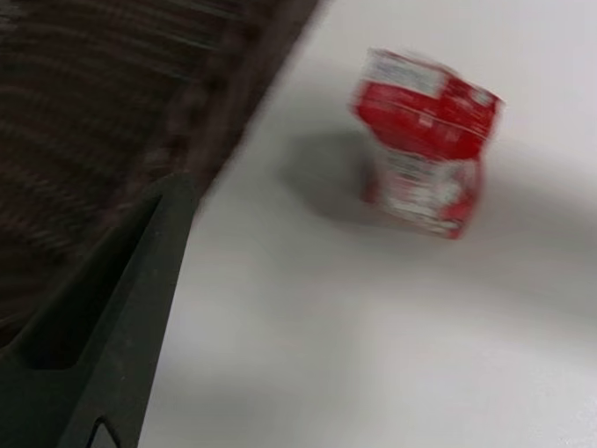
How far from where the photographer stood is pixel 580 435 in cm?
22.2

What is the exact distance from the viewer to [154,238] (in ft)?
0.338

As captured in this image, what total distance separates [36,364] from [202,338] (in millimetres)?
194

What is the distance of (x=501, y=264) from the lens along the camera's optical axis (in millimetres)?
253

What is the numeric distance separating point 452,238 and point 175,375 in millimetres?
143

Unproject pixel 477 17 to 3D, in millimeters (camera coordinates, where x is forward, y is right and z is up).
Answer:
(300, 98, 114)

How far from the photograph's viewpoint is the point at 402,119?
0.197 meters

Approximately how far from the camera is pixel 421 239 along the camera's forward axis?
0.266m

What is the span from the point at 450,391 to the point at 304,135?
146 mm

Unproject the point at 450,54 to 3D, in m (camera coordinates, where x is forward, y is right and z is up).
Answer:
(0.296, 0.082, 0.091)

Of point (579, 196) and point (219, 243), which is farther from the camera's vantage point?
point (219, 243)

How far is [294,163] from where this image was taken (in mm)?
295

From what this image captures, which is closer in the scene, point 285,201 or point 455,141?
point 455,141

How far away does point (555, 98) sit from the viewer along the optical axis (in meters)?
0.274

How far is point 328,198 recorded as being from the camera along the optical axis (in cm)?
28.4

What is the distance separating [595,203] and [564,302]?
5.1 cm

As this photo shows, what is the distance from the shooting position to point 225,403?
261 mm

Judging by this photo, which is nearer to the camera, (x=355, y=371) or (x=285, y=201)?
(x=355, y=371)

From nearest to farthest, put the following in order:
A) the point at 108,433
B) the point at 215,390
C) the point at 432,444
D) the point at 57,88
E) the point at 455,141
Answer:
the point at 108,433 → the point at 455,141 → the point at 432,444 → the point at 215,390 → the point at 57,88

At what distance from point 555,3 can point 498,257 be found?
0.488ft

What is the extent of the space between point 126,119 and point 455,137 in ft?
0.635

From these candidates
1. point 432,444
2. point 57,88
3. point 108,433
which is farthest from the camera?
point 57,88

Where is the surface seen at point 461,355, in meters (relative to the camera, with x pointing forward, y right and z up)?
(0.244, 0.072, -0.058)
